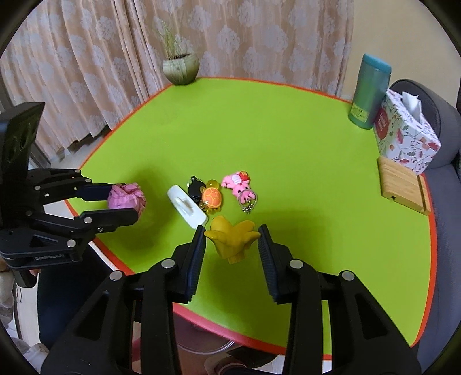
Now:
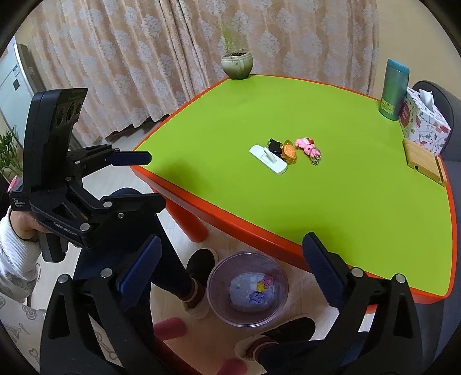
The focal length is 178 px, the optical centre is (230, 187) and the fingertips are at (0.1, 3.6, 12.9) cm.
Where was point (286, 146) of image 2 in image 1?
[207, 192]
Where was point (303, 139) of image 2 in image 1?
[233, 176]
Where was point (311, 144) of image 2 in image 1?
[242, 184]
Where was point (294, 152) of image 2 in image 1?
[218, 198]
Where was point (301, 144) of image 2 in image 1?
[230, 183]
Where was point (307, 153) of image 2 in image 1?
[237, 197]
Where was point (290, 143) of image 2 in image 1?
[215, 184]
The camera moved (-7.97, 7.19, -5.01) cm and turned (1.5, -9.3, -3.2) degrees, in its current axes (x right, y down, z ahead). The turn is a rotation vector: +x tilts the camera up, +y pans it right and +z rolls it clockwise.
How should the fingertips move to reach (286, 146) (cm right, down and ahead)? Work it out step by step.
Same point in image 1: (207, 192)
Lens distortion: too large to triangulate
Depth by eye ≈ 25.7 cm
Right of the camera ≈ 8.5 cm
Down from the camera ≈ -6.1 cm
From the fingertips = (right, down, depth) − fingertips = (8.5, -6.1, 25.7) − (0.1, 3.6, 12.9) = (8.4, -9.7, 12.8) cm
If I closed now, would that point be between the fingertips? no
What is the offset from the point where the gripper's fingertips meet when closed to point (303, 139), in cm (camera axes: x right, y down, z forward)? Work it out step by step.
Same point in image 1: (233, 176)
Lens distortion: too large to triangulate
Depth by eye ≈ 26.7 cm
Right of the camera ≈ 11.9 cm
Down from the camera ≈ -7.8 cm
From the fingertips = (right, down, depth) − fingertips = (11.9, -7.8, 26.7) − (0.1, 3.6, 12.9) = (11.8, -11.4, 13.8) cm
If I closed now, would that point be between the fingertips? no
